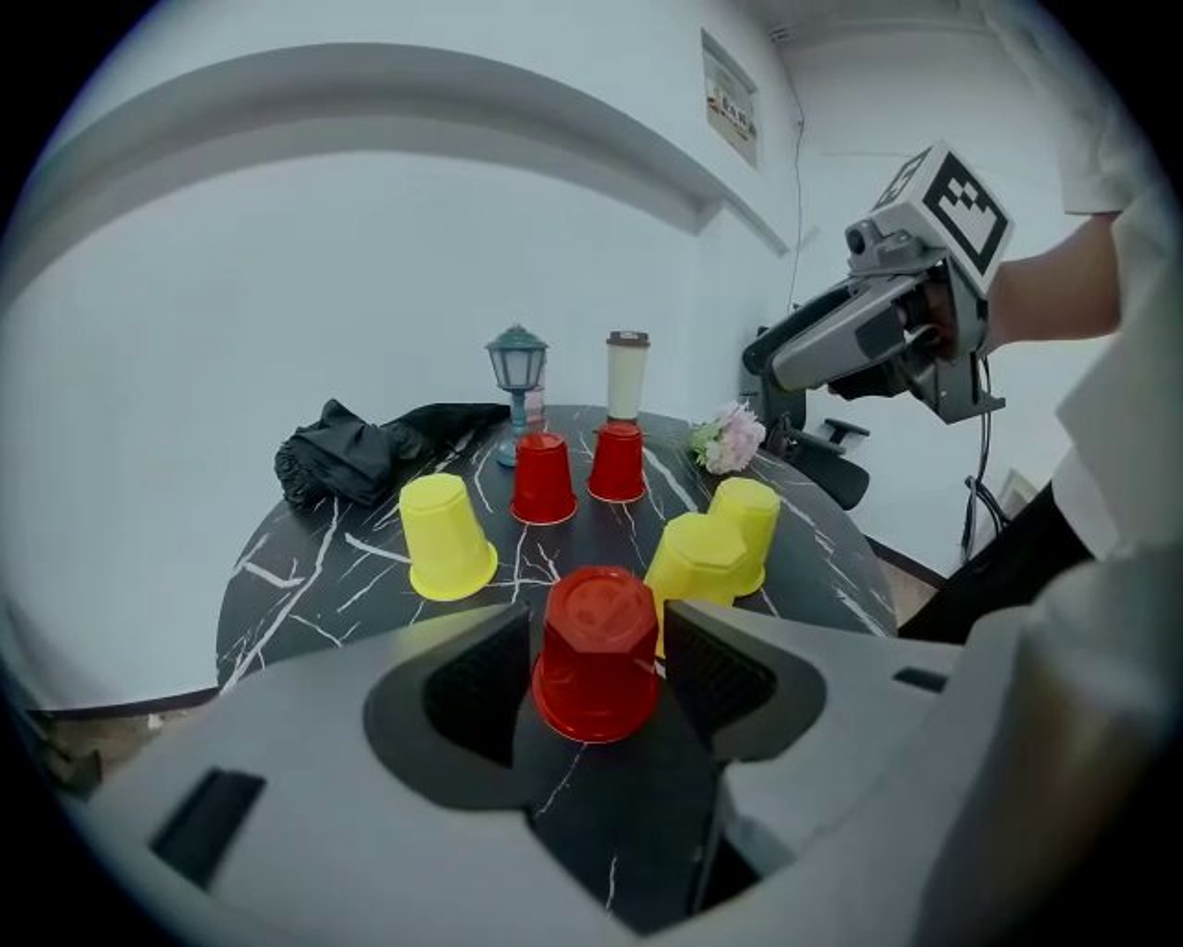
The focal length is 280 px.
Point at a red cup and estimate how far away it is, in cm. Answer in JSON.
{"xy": [544, 498], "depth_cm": 27.1}
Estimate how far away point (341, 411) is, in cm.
30.8
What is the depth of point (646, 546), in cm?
25.5
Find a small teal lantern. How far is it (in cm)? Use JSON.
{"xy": [514, 354], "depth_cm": 32.7}
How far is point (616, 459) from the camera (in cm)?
30.7
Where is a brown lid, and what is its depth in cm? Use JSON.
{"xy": [634, 341], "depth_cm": 50.8}
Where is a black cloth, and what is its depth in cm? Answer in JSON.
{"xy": [346, 459], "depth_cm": 25.8}
